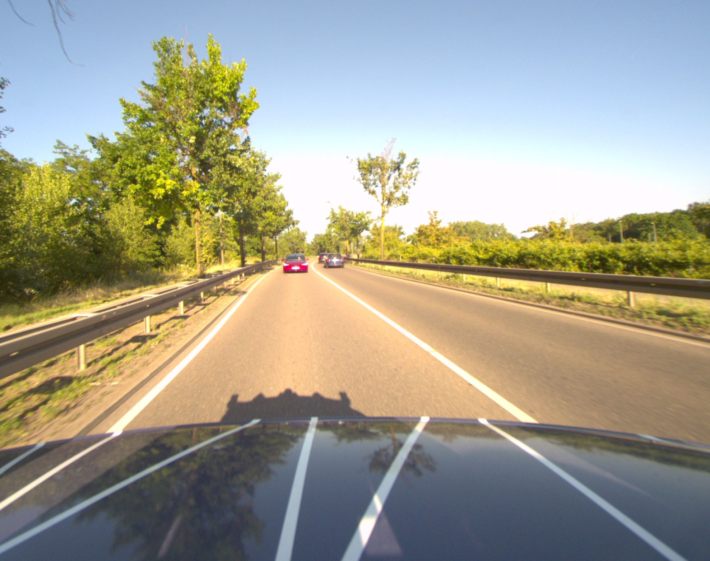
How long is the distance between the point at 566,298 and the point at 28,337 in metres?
12.9

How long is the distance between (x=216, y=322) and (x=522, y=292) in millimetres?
8963

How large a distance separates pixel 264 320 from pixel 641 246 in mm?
11799

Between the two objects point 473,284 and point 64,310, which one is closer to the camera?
point 64,310

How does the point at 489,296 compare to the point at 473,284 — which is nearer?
the point at 489,296

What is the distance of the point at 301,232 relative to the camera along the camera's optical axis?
69.8m

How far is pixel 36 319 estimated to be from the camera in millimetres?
7853

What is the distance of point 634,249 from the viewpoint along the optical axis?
469 inches

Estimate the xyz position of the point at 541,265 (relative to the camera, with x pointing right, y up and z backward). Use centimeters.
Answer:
(764, 69, -1480)

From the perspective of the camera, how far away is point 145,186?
9.68m

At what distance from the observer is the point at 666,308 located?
24.8 ft

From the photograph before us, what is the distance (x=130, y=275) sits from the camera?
19.9m

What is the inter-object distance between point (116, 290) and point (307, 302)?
1028cm

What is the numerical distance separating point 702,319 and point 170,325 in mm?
10299

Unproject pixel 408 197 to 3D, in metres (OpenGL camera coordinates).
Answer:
(3.76, 6.20, -24.50)

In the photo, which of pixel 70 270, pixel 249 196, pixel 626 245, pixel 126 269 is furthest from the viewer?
pixel 249 196

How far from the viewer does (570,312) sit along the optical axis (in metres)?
7.73

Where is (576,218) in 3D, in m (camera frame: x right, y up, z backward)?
(13.17, 3.83, -21.42)

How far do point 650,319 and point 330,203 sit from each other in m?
44.6

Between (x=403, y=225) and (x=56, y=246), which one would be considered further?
(x=403, y=225)

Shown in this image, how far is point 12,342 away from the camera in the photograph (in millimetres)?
6104

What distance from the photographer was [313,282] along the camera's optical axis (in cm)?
1697

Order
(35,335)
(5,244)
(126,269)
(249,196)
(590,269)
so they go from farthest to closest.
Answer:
(249,196) > (126,269) > (590,269) > (5,244) > (35,335)
